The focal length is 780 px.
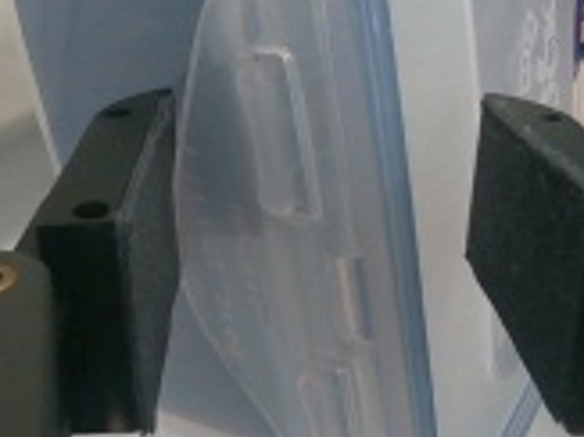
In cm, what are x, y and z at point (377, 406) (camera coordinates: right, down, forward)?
(1.4, 3.1, 13.3)

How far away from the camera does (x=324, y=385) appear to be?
13.7cm

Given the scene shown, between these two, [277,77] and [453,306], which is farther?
[453,306]

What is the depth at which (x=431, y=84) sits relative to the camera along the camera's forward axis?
0.452 feet

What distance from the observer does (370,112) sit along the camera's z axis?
0.340 ft

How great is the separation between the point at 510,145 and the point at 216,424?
0.094m

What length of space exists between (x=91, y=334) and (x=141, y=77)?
0.228ft

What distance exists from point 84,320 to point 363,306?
50 millimetres

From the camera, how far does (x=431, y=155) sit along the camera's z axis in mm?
140

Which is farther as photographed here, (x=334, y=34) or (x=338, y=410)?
(x=338, y=410)

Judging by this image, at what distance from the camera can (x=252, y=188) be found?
124mm

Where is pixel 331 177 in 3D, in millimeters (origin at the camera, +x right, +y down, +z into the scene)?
(6, -6, 112)

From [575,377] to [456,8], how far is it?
0.270 feet

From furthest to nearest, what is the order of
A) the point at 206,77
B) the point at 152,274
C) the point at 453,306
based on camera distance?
the point at 453,306 > the point at 206,77 > the point at 152,274

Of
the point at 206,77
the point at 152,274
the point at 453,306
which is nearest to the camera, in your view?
the point at 152,274

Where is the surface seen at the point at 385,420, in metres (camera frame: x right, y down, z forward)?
(0.016, 0.034, 0.133)

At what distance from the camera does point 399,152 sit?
10.8 centimetres

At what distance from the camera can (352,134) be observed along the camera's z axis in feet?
0.348

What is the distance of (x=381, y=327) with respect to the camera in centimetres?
12.2

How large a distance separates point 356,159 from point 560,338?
3.6 centimetres

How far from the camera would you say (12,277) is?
0.076 m

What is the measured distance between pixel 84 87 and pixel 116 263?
3.31 inches

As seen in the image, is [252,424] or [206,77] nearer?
[206,77]
